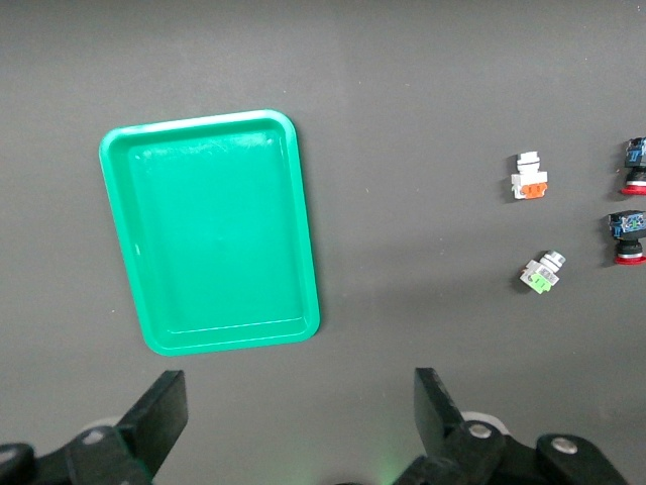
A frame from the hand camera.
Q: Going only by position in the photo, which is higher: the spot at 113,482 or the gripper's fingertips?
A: In the photo, the gripper's fingertips appear higher than the spot at 113,482.
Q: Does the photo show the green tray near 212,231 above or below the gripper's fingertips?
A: In the photo, the green tray near 212,231 is above the gripper's fingertips.
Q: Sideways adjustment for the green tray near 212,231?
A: For the green tray near 212,231: 0.156 m to the left.
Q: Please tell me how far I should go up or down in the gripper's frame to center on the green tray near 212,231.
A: The gripper's vertical error to the green tray near 212,231, expressed in its own frame, is 0.048 m up.
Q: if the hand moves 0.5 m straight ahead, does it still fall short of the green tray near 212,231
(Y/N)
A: N
